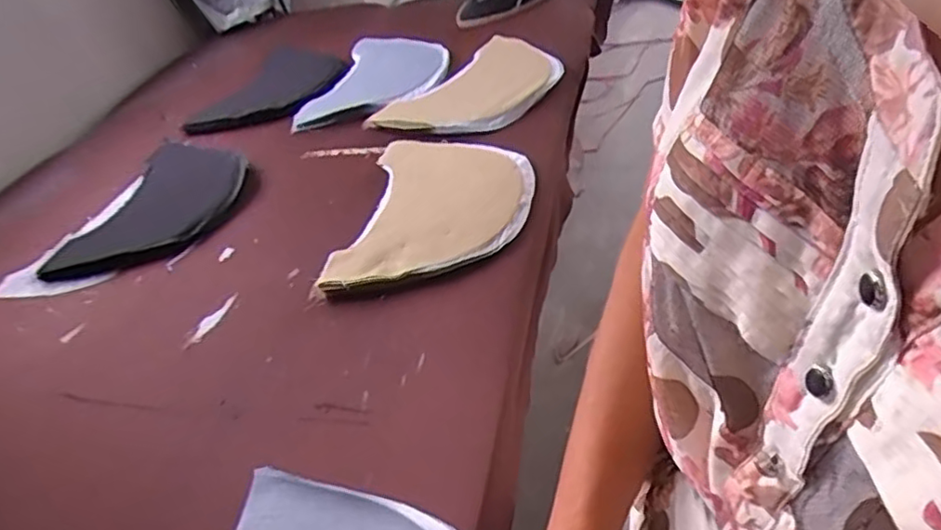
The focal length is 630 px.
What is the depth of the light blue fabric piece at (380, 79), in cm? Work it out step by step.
Endpoints: (292, 123), (450, 55)
Physical size: about 30.1 cm
Size in the image = sqrt((450 - 292)^2 + (123 - 55)^2) = 172 px
Distance = focal length * physical size / size in the image = 630 * 30.1 / 172 = 110.2 cm
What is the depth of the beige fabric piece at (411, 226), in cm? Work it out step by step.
Endpoints: (314, 286), (531, 164)
Physical size: about 29.7 cm
Size in the image = sqrt((531 - 314)^2 + (286 - 164)^2) = 249 px
Distance = focal length * physical size / size in the image = 630 * 29.7 / 249 = 75.1 cm
